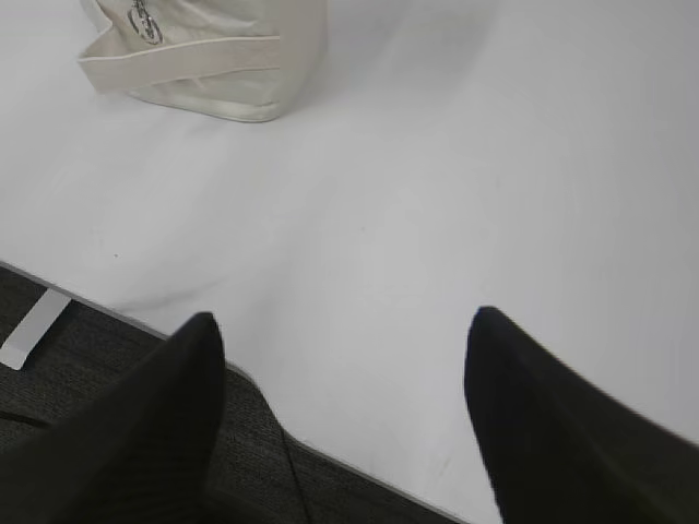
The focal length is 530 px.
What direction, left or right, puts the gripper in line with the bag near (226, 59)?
Easy: left.
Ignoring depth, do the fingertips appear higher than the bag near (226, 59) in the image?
No.
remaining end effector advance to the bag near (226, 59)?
Roughly 294mm.
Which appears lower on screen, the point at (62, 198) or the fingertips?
The fingertips are lower in the image.
